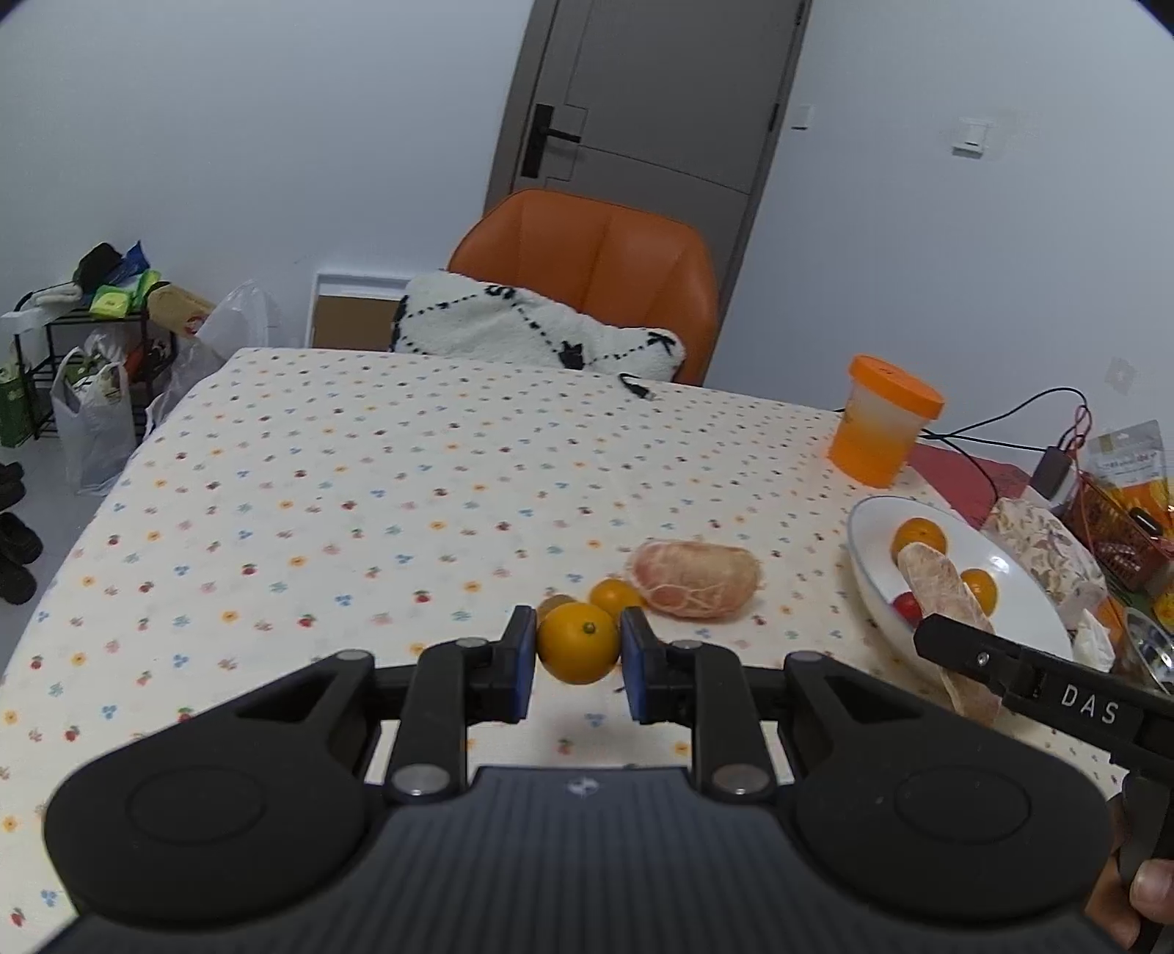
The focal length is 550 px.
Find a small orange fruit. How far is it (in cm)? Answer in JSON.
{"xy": [577, 634], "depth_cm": 13.3}
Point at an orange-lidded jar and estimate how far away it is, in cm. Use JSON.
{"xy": [890, 405], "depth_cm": 43.3}
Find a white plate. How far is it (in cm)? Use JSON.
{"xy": [1025, 617], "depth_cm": 30.2}
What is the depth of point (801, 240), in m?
1.40
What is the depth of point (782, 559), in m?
0.34
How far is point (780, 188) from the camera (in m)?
1.48
